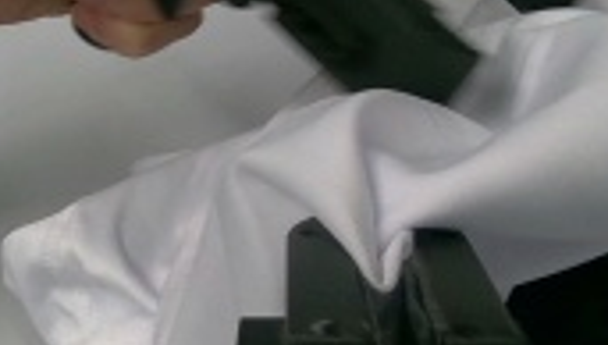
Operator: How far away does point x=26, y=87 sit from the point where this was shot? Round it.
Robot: 38 cm
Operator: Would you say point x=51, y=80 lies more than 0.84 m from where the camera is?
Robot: No
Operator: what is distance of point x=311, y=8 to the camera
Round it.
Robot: 14 cm
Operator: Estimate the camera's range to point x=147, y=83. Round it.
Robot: 35 cm
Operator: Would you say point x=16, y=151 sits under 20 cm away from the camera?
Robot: No
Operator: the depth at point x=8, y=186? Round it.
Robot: 32 cm
